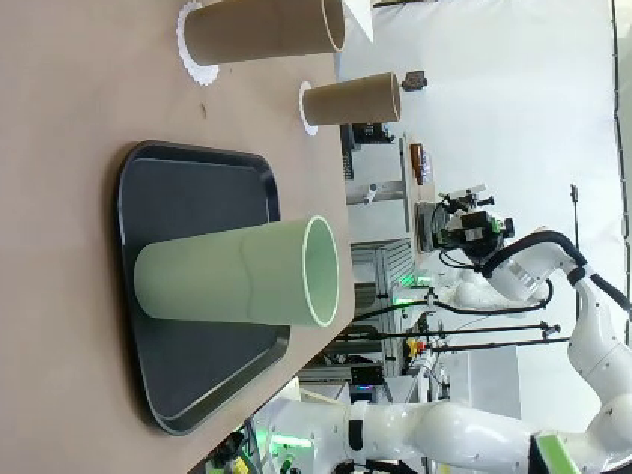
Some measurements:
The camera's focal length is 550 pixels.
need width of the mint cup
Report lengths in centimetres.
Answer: 7.1 centimetres
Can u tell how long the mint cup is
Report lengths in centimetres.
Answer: 17.6 centimetres
